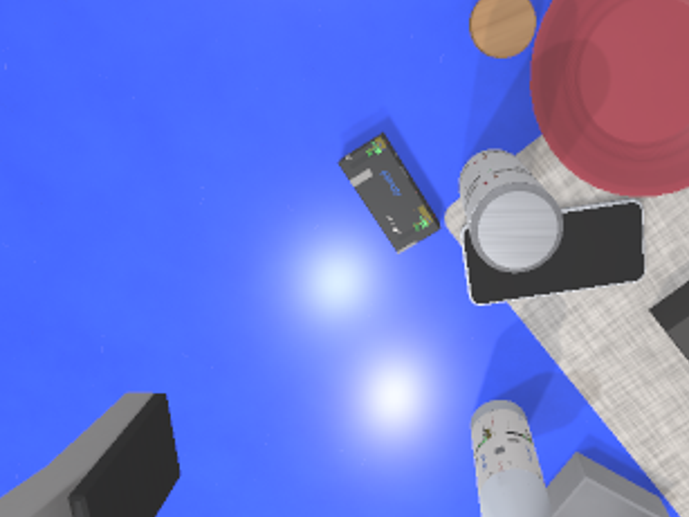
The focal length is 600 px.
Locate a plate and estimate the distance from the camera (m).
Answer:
(656, 64), 0.404 m

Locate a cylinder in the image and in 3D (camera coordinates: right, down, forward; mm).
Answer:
(503,23), at (108, -158, 394)

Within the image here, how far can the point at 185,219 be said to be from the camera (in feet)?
1.62

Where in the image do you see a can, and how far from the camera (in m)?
(508, 212), 0.323 m

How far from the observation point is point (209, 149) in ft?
1.55

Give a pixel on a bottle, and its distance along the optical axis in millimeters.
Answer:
(510, 488), 405 millimeters

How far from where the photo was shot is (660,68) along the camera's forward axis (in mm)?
404

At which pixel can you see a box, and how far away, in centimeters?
(389, 194), 44.4 centimeters

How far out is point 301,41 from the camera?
44.0cm

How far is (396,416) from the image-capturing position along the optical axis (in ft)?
1.73

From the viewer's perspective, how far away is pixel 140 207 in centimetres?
49.6

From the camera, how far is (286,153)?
0.47 m

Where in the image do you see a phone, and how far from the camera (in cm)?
(580, 261), 45.3 cm
